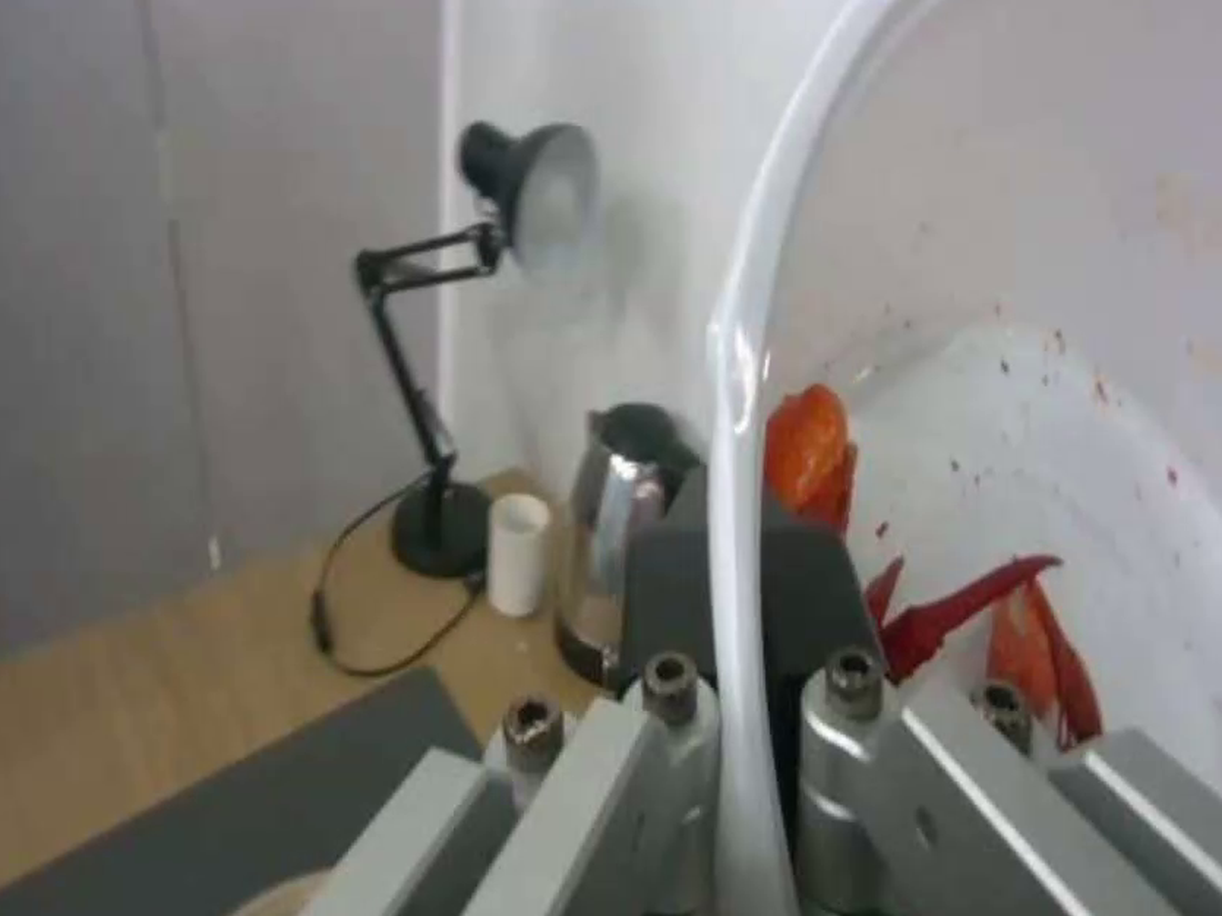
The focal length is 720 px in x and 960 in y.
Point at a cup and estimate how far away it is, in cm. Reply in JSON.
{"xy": [520, 520], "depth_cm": 86.3}
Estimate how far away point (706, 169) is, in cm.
75.0
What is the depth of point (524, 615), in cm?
86.8
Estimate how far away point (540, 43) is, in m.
0.922
